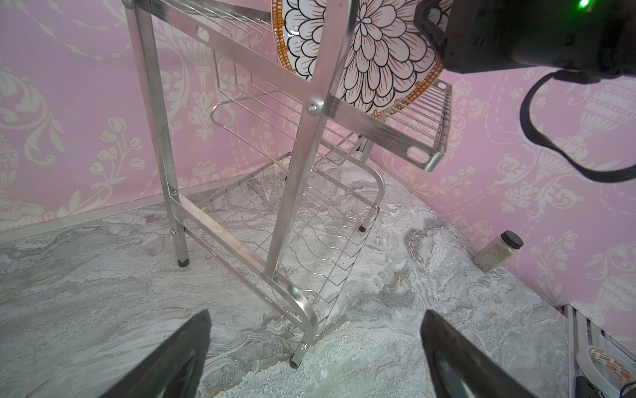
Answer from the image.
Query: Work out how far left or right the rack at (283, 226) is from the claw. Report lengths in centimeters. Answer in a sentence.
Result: In the left-right direction, the rack at (283, 226) is displaced from the claw by 2.4 cm left.
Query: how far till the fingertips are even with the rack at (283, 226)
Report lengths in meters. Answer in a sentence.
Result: Ignoring sideways offset, the rack at (283, 226) is ahead of the fingertips along the gripper's pointing direction by 0.093 m.
